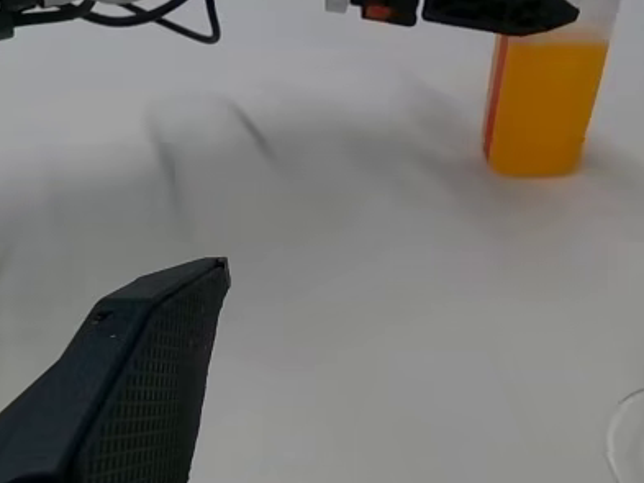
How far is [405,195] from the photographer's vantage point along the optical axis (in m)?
0.353

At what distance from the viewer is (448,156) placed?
387 mm

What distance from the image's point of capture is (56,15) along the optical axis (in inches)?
12.09

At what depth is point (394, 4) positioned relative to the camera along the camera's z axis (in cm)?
31.8

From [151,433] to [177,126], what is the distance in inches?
14.30

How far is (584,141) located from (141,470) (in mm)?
387

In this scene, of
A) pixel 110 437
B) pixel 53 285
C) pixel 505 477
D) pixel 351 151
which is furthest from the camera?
pixel 351 151

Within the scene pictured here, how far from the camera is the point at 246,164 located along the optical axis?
0.382 metres

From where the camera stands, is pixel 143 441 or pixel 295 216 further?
pixel 295 216

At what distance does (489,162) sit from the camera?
375 mm

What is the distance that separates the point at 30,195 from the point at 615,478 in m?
0.314

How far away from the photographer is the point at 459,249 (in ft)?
1.036

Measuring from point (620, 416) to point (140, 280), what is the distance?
20.8 cm

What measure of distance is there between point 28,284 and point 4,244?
36 mm

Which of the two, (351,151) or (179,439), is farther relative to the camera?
(351,151)

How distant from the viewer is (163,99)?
44.8cm

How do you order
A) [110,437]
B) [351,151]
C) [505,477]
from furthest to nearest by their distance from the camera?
[351,151], [505,477], [110,437]

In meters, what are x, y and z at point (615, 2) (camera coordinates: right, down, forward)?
(0.153, -0.125, 0.319)

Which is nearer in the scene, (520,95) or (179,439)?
(179,439)

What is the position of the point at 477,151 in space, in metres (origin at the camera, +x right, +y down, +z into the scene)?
(0.096, -0.056, 0.390)

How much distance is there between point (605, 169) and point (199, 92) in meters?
0.274

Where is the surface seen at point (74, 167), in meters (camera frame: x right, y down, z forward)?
(-0.141, -0.043, 0.382)

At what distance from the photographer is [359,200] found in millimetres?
351
